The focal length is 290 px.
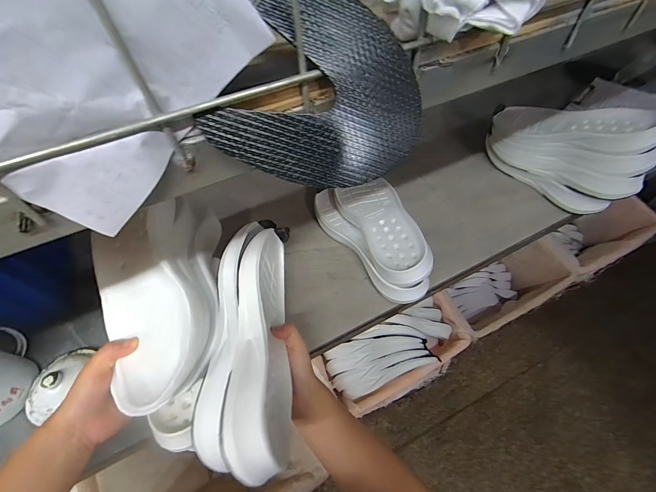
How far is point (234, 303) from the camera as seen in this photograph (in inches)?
13.39

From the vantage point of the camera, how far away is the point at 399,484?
0.316 meters

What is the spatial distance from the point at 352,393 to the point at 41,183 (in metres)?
0.850

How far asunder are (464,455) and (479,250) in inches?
39.45

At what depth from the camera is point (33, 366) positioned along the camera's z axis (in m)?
0.438

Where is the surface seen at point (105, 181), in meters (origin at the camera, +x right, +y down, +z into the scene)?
(-0.096, -0.028, 0.126)

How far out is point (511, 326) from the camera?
53.83 inches

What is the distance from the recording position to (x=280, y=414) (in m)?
0.314

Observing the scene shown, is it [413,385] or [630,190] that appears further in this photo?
[413,385]

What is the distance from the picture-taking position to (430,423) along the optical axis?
1170 mm

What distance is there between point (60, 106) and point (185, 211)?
1.051ft

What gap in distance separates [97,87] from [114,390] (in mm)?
332

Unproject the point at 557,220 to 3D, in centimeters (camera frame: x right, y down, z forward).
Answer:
(44.7, -4.9, 56.6)

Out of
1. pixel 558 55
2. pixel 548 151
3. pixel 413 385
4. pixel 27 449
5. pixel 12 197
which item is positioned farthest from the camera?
pixel 413 385

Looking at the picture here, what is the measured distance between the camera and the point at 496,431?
45.71 inches

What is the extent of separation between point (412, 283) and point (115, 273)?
396 millimetres

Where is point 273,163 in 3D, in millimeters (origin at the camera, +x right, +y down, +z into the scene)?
(-27, -41, 146)

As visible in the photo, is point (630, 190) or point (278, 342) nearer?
point (278, 342)

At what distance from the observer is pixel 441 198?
63.5 cm

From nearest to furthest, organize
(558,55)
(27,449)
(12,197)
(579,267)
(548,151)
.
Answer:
(12,197) → (558,55) → (27,449) → (548,151) → (579,267)

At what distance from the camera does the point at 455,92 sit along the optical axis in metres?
0.196

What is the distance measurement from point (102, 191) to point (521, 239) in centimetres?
62.4

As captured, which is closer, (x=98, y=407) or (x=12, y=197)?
(x=12, y=197)
